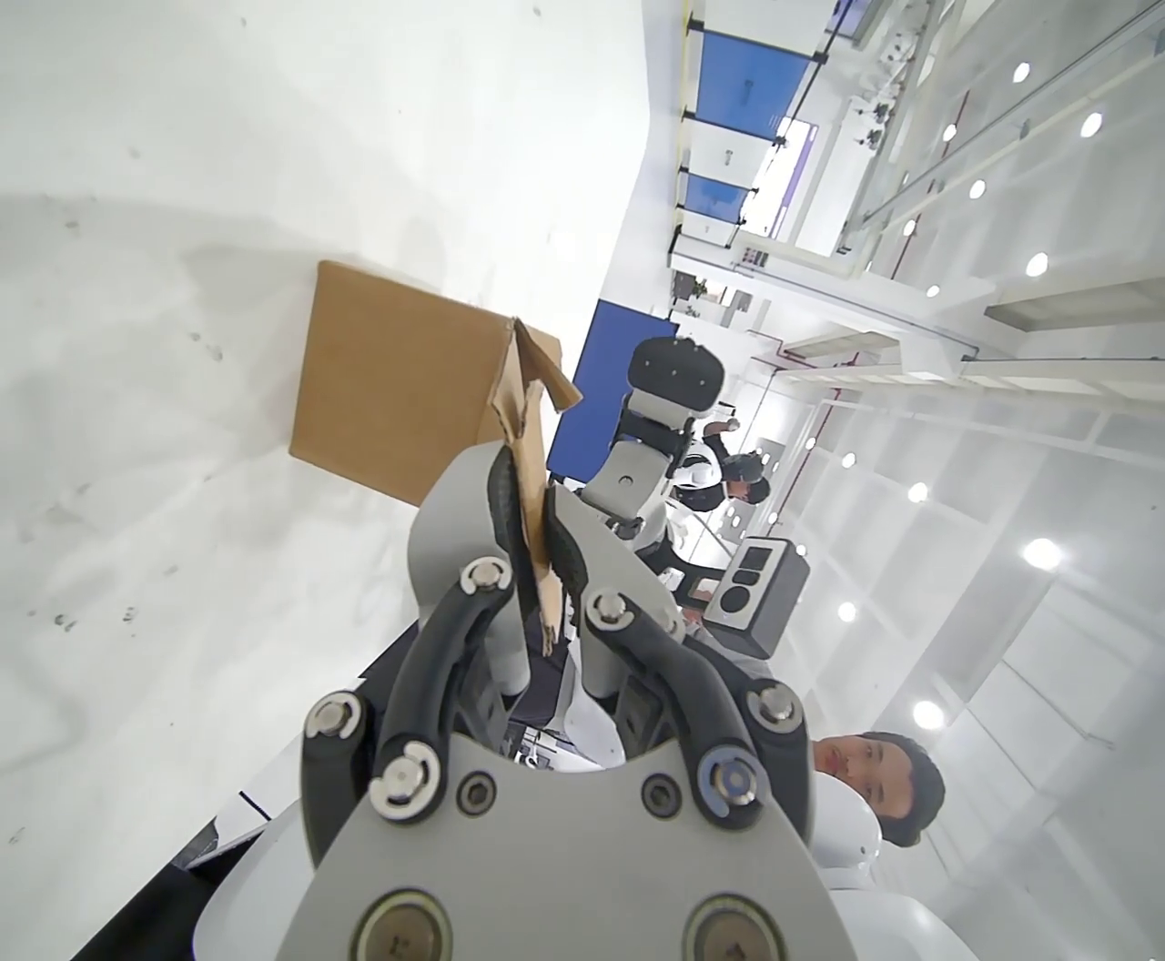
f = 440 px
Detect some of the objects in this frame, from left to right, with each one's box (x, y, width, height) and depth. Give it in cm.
1. blue panel: [548, 300, 130, 182]; 152.1 cm
2. blue panel: [684, 175, 64, 49]; 515.3 cm
3. blue panel: [695, 32, 114, 108]; 347.9 cm

